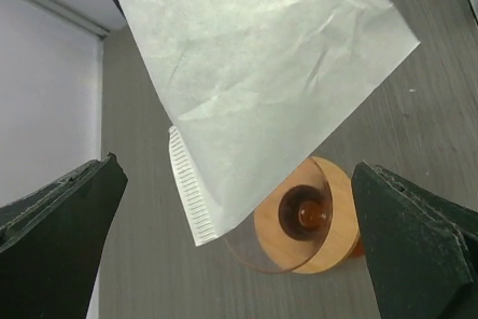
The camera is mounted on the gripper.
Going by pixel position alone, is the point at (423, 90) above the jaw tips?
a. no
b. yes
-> b. yes
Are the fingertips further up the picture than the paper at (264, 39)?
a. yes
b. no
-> b. no
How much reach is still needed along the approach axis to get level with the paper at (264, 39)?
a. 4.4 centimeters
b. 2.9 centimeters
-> b. 2.9 centimeters
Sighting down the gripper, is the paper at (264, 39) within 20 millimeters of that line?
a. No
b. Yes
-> a. No
